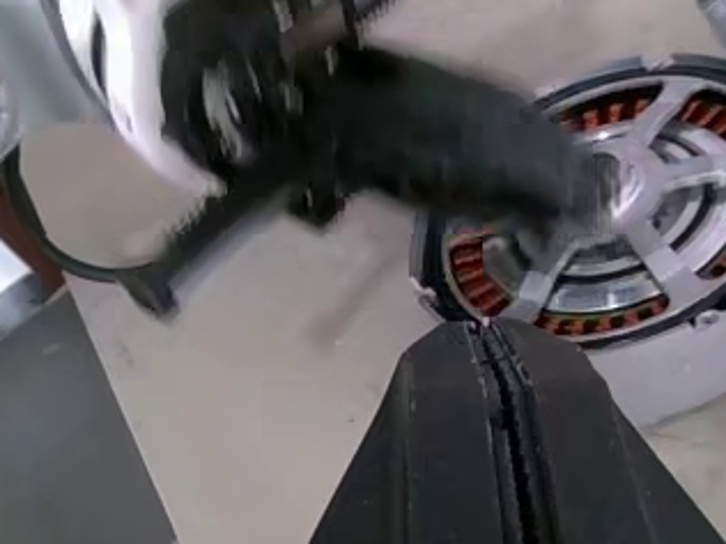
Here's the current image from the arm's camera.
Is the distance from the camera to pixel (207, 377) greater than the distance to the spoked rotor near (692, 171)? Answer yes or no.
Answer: Yes
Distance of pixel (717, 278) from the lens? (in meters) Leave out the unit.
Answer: 0.175
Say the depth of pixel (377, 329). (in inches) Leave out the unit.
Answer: 9.6
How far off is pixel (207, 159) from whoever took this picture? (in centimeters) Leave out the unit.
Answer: 19.6
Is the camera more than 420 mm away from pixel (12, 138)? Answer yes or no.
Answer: No
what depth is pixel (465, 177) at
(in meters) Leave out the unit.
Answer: 0.174
